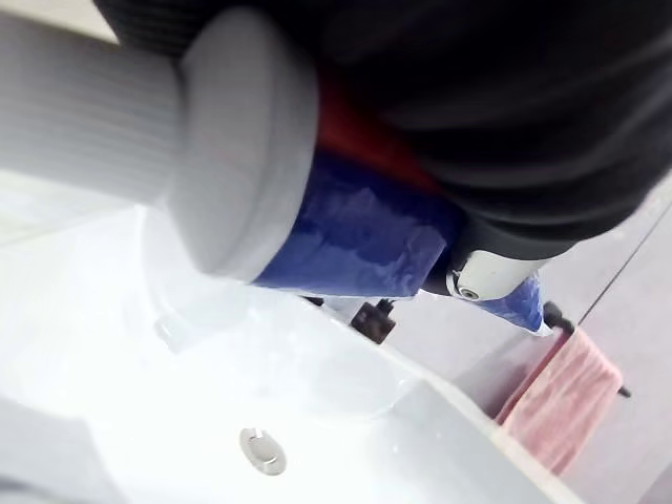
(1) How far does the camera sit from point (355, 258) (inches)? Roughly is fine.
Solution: It's about 3 inches away.
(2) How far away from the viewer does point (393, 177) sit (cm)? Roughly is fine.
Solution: 7 centimeters from the camera.
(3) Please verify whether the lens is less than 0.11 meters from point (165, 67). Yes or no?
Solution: yes
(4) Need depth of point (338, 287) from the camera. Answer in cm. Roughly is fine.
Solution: Maybe 8 centimeters.
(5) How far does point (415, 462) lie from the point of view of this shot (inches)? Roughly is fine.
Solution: 14 inches or so.
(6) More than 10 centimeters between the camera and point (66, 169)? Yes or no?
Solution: no
